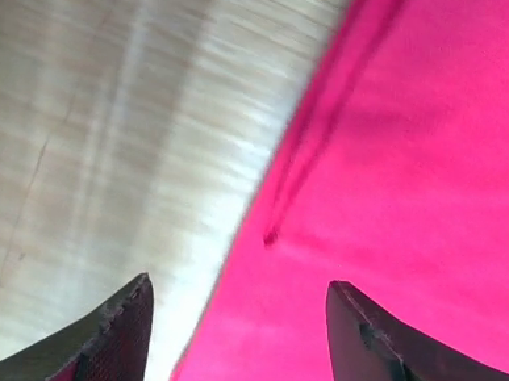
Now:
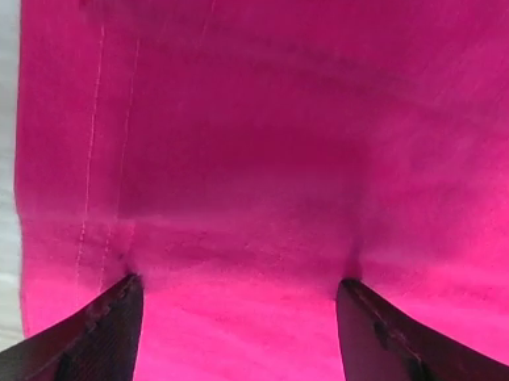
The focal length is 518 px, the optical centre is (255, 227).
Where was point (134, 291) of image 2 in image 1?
on the gripper
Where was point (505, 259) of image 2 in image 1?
hidden
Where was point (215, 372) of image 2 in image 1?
out of view
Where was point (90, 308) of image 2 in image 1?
on the gripper
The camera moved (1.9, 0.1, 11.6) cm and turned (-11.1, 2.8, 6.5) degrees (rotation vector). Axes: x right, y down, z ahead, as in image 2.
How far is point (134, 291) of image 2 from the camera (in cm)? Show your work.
Match in image 1: it moves with the camera, so can't triangulate
Depth by eye ≈ 14.0 cm
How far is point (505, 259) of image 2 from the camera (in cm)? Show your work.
Match in image 1: hidden, so can't triangulate
Depth by eye ≈ 13.9 cm
